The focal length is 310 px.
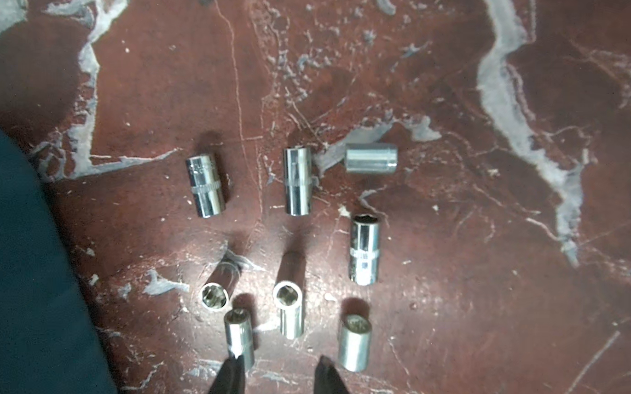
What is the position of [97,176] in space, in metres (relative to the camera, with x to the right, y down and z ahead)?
(-0.106, -0.009, 0.138)

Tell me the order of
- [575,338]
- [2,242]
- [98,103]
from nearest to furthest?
1. [2,242]
2. [98,103]
3. [575,338]

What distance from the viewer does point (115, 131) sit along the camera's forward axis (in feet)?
0.433

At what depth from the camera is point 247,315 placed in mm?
149

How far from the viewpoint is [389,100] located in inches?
4.98

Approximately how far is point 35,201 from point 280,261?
0.117 metres

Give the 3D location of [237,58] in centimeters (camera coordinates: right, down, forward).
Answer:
(-3.2, -5.3, 12.3)

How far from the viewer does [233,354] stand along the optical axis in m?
0.147

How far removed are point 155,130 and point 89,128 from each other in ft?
0.107

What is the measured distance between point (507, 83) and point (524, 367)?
11.8 cm

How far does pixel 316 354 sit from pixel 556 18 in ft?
0.527

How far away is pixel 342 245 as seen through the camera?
143mm

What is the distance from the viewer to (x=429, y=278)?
14.6cm

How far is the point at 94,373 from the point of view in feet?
0.477

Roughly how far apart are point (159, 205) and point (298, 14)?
99mm

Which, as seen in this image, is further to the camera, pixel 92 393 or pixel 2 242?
pixel 92 393

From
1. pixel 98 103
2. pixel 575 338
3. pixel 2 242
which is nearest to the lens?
pixel 2 242

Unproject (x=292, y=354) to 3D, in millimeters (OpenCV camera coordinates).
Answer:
(-13, 76, 159)

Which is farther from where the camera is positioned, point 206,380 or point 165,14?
point 206,380

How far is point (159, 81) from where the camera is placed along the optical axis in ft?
0.413

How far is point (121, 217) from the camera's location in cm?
14.3

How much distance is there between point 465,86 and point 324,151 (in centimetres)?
5.6
